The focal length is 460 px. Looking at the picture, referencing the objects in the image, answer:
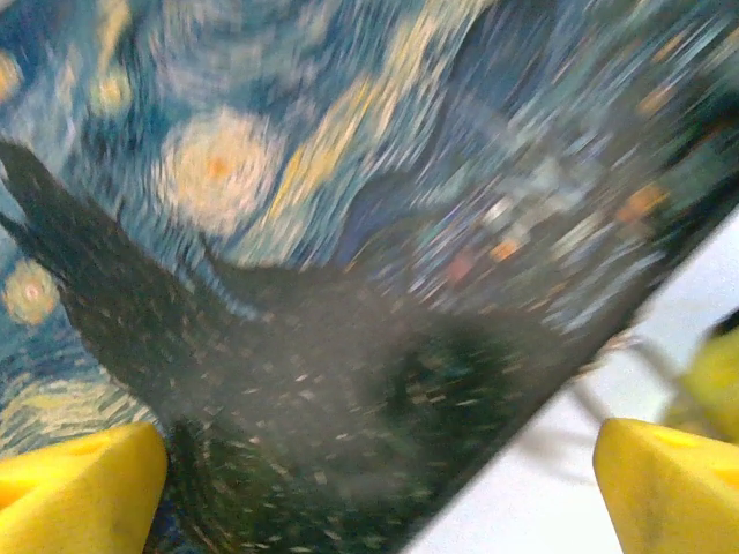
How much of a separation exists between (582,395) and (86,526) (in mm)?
155

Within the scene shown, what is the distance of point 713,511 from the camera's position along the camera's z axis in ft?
0.206

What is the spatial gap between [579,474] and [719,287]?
8.7 cm

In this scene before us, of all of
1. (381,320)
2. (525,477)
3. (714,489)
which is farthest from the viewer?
(525,477)

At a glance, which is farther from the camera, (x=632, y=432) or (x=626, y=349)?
(x=626, y=349)

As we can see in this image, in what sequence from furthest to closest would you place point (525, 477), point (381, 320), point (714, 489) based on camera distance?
point (525, 477) > point (381, 320) > point (714, 489)

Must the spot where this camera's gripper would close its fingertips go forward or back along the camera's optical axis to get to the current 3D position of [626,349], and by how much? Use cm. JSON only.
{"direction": "forward", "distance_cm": 7.3}

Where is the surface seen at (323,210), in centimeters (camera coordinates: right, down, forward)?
(-1.1, -1.6, 10.8)

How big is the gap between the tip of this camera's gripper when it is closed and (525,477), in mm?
96

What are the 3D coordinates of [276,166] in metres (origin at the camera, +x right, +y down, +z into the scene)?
(-0.023, -0.027, 0.110)

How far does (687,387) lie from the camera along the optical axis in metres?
0.135

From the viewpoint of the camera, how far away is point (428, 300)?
4.06 inches

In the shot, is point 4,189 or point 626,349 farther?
point 626,349

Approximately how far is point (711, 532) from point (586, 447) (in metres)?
0.106

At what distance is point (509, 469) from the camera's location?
0.164 metres

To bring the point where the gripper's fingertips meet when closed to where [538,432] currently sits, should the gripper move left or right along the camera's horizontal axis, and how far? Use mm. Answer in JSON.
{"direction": "right", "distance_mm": 60}

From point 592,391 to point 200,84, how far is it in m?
0.163

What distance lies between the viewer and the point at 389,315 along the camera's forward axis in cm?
10.3

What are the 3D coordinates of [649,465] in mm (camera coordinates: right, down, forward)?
(48, 32, 76)

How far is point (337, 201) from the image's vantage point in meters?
0.108

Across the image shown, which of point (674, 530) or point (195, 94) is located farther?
point (195, 94)

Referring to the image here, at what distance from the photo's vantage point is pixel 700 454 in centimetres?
7.4

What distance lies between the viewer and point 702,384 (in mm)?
130

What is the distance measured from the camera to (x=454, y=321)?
10.2 cm

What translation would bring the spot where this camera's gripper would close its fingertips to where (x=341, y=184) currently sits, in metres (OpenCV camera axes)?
(-0.008, -0.057, 0.015)

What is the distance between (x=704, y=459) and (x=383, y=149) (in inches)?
3.39

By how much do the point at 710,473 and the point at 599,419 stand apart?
103 millimetres
